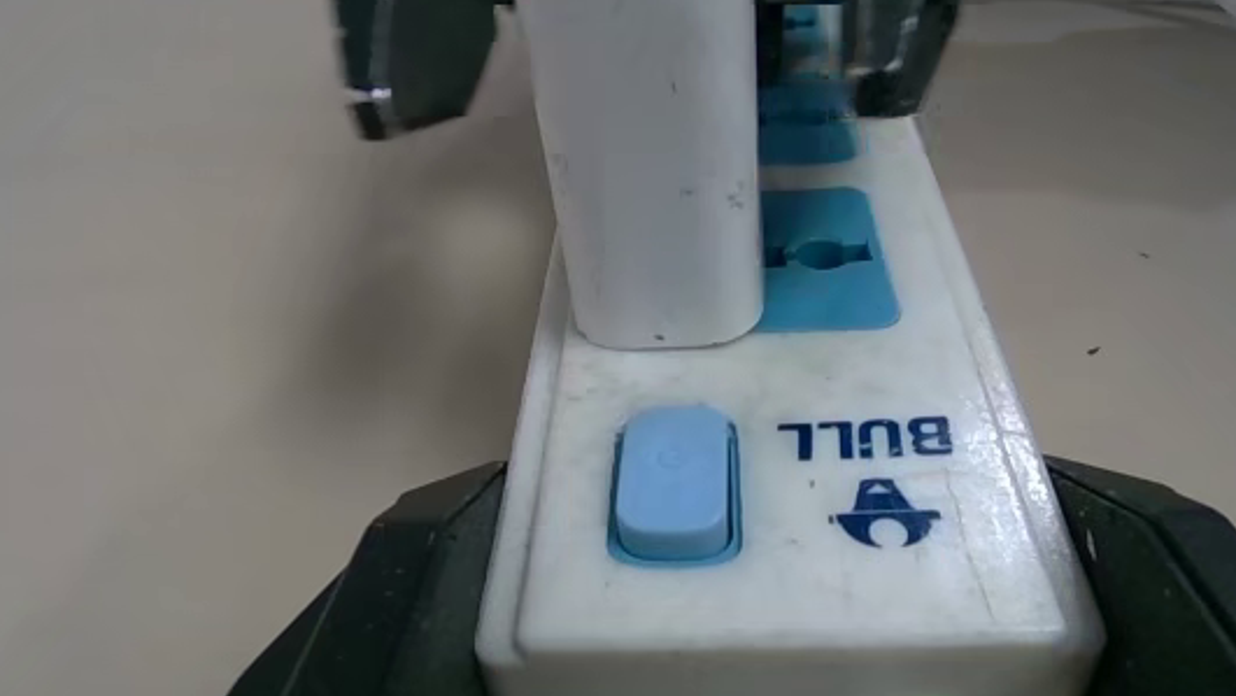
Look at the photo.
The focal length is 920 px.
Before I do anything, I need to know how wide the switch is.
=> 11 mm
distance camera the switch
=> 88 mm
